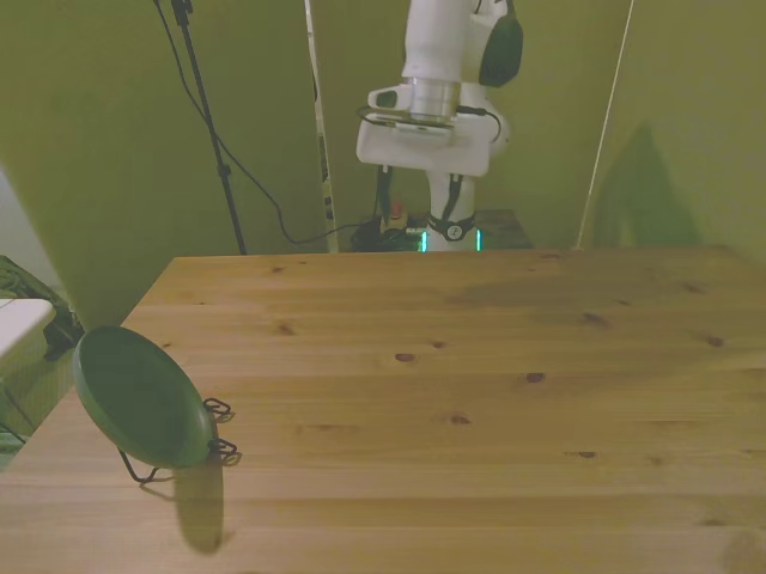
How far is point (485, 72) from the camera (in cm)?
70.4
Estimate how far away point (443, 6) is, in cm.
60.1
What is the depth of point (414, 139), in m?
0.691
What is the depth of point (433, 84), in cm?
63.5
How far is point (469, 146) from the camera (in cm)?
68.1
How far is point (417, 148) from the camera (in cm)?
69.5
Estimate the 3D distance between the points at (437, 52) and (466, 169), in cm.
16.3
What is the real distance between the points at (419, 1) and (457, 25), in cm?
5.9
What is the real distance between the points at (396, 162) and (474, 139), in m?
0.118
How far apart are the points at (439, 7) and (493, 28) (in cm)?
11.9
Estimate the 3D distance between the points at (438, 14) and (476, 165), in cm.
20.3
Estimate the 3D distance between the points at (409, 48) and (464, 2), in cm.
8.8
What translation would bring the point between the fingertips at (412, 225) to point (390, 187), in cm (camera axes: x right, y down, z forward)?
-3.5, -5.6, -2.8
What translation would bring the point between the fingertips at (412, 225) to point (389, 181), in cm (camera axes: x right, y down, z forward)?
-3.7, -6.5, -3.1
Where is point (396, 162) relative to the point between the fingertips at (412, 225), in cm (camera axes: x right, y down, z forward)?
-2.7, -8.9, -5.0
